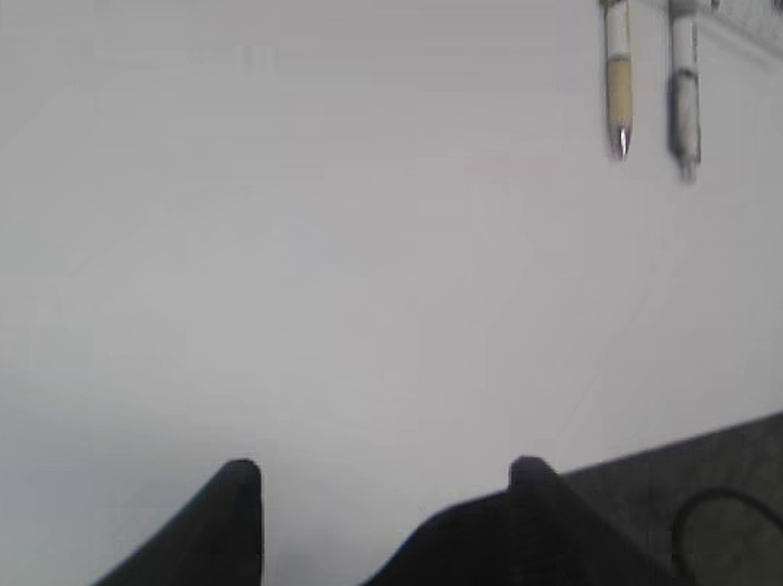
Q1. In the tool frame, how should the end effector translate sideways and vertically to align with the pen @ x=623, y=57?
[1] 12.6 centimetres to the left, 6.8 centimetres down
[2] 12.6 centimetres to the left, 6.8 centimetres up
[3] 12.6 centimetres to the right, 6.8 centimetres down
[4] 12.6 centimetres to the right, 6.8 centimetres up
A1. [4] 12.6 centimetres to the right, 6.8 centimetres up

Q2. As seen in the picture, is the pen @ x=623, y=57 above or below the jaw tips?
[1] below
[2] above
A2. [2] above

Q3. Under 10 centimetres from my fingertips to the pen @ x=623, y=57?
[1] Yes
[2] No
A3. [2] No

